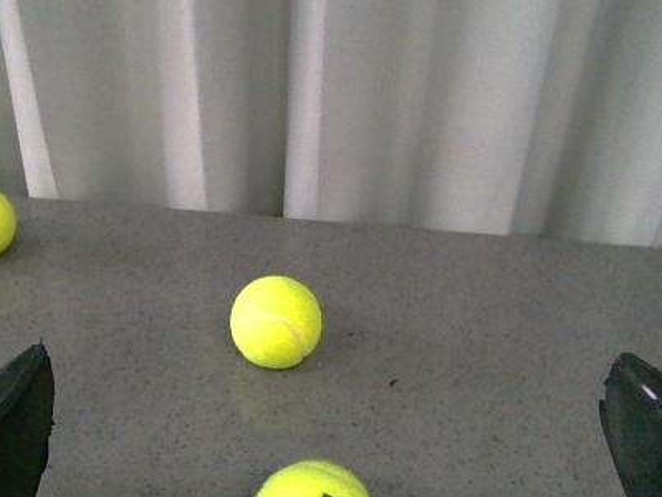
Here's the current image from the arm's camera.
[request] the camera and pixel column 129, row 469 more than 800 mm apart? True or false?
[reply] false
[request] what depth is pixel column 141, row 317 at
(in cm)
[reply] 53.3 cm
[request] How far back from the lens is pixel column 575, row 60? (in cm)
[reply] 62.3 cm
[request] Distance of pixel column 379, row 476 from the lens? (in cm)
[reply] 42.2 cm
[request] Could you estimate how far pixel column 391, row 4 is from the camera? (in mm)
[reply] 586 mm
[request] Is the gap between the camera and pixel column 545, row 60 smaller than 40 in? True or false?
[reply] true
